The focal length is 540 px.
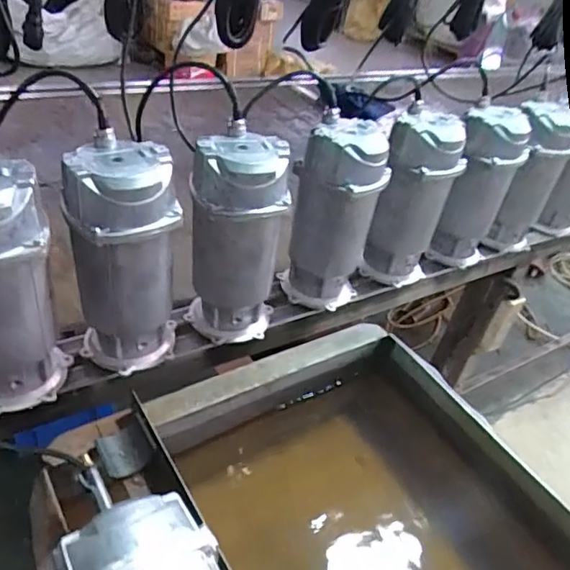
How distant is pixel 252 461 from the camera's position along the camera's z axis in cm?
84.8

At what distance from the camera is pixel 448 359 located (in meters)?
1.49

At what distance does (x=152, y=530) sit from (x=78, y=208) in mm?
354

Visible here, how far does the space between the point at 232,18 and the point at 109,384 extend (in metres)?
0.66

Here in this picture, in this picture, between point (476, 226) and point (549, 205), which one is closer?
point (476, 226)

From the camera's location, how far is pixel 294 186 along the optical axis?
2.770 ft

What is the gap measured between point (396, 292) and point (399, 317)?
0.91 meters

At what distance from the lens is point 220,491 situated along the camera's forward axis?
791mm

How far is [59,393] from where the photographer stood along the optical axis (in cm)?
71.0

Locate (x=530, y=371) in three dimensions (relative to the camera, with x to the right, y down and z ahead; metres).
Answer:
(0.884, 0.312, 1.938)

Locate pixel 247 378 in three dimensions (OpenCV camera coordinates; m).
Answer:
(-0.054, 0.136, 0.783)

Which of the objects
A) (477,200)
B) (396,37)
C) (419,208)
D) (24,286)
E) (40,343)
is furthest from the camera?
(396,37)

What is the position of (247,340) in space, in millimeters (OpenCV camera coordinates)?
(-58, 87, 839)

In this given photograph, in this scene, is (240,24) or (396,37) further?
(396,37)

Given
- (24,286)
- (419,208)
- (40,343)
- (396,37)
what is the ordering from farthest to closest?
(396,37), (419,208), (40,343), (24,286)

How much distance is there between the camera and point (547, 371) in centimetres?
195.8

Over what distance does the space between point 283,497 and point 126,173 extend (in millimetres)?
513

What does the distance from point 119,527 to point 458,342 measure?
119.4 centimetres

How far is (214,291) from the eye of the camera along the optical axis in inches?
30.19

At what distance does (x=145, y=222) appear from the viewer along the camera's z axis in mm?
620

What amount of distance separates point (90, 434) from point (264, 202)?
366 millimetres

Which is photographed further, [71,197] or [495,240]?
[495,240]

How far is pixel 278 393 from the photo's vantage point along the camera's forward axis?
81.8 centimetres
